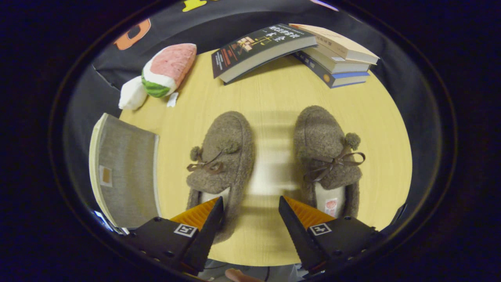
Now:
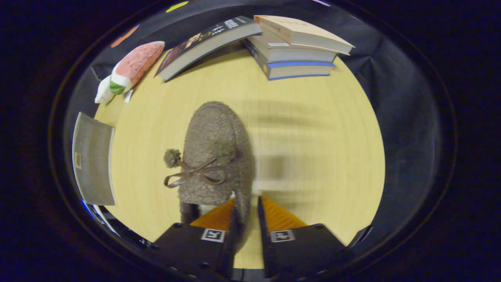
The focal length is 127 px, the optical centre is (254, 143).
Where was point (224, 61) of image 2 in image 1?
[283, 67]
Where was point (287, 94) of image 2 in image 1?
[347, 100]
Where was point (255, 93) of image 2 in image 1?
[326, 99]
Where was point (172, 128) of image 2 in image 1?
[260, 131]
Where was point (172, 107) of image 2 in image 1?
[249, 110]
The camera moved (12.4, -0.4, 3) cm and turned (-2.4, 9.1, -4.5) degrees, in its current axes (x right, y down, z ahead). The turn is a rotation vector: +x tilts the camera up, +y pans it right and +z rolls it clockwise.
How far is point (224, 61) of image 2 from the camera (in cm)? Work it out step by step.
Match in image 1: (283, 67)
Lens distortion: too large to triangulate
Depth by eye ≈ 23.7 cm
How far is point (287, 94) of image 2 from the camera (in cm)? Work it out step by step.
Match in image 1: (347, 100)
Lens distortion: too large to triangulate
Depth by eye ≈ 20.7 cm
